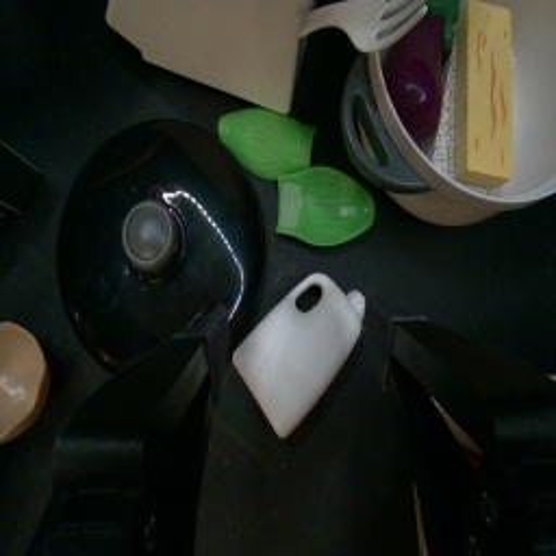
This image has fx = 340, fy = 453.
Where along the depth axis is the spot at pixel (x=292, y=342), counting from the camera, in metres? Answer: 0.16 m
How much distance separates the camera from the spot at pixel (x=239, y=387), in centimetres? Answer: 18 cm
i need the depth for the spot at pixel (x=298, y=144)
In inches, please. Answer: 8 in
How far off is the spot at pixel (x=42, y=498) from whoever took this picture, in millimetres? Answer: 164 mm
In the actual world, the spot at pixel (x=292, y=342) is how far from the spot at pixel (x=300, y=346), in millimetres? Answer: 4 mm
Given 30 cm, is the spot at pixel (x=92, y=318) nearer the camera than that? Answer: yes
